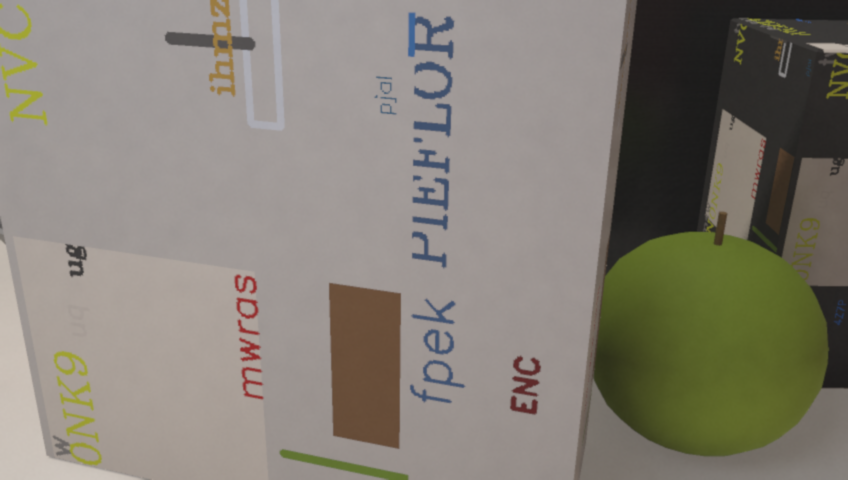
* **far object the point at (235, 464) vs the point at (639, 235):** the point at (639, 235)
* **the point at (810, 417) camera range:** 0.280 metres
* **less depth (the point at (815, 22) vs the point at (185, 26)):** the point at (185, 26)
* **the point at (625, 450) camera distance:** 0.261 metres
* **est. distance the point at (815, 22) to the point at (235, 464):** 0.264 metres
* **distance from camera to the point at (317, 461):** 0.221 metres
